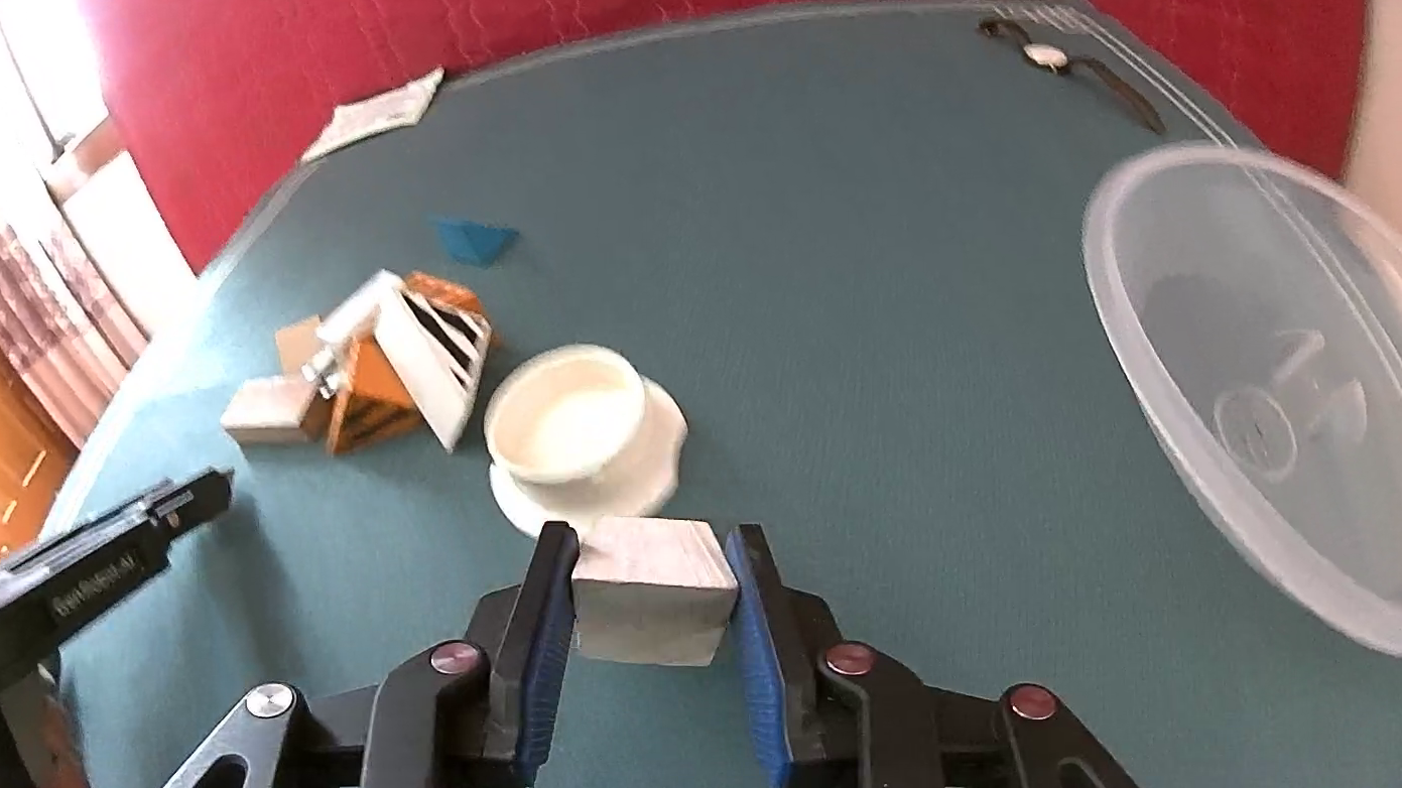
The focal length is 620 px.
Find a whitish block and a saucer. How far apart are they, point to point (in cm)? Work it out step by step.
Whitish block: at (654, 584), depth ~ 10.8 cm
Saucer: at (637, 485), depth ~ 17.3 cm
Gap in the image plane ~ 0.8 cm
Depth gap = 17.3 - 10.8 = 6.5 cm
Distance = sqrt(gap in the image plane**2 + depth gap**2) = sqrt(0.8**2 + 6.5**2) = 6.5 cm
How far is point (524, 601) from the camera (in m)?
0.091
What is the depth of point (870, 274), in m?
0.211
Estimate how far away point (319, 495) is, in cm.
20.9
